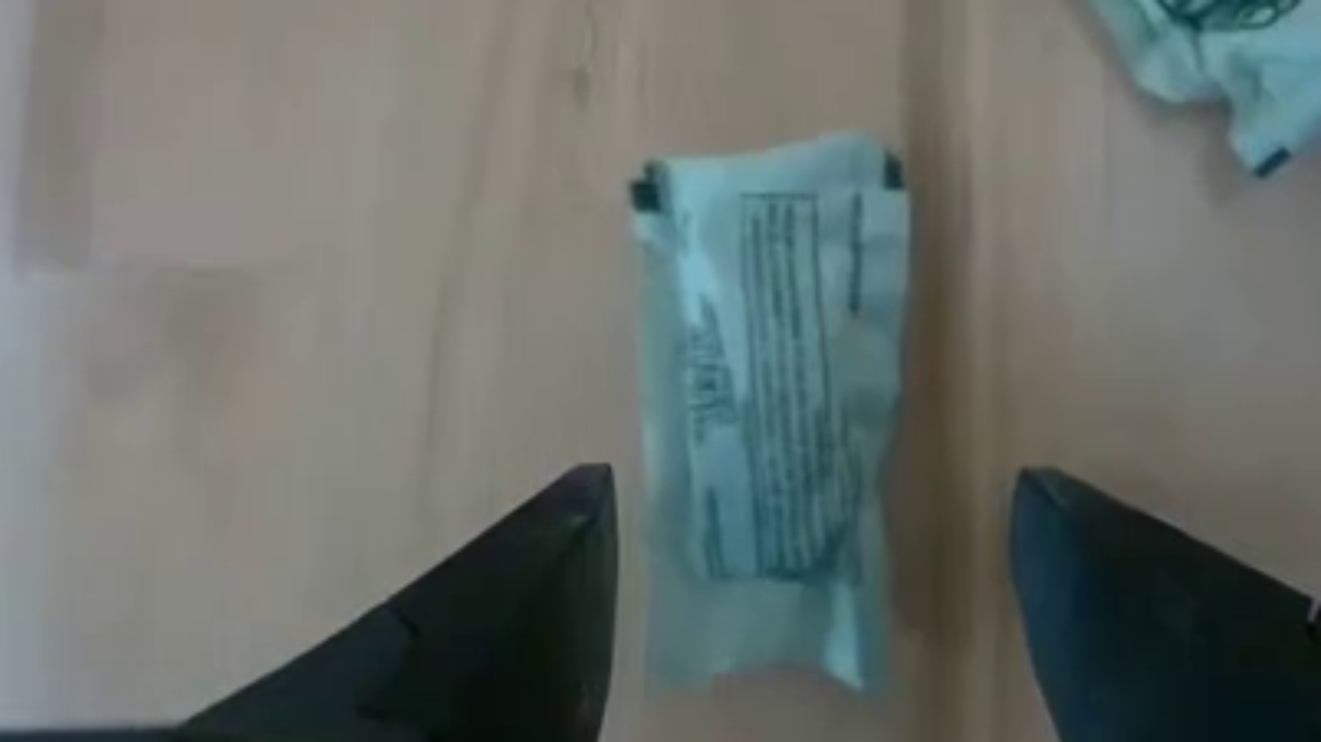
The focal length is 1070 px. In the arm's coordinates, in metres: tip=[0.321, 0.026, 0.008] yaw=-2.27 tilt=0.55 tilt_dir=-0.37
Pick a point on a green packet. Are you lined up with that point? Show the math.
Green packet: at (773, 224)
Spot straight below the gripper: (821, 514)
Gap right in the picture ≈ -0.004 m
Gap up in the picture ≈ 0.030 m
Picture right, in the arm's axes = (cos(yaw), sin(yaw)) = (cos(-2.27), sin(-2.27)) = (-0.644, -0.765)
Picture up, in the arm's axes = (-sin(yaw), cos(yaw)) = (0.765, -0.644)
Move = gap right · picture right + gap up · picture up = -0.004 · (-0.644, -0.765) + 0.030 · (0.765, -0.644) = (0.026, -0.016) m
Goal = tip + move = (0.321, 0.026) + (0.026, -0.016) = (0.347, 0.010) m
Length of the move = √(0.026² + (-0.016)²) = 0.031 m
Lined up (within 0.02 m)? 0.031 ≥ 0.02, so no
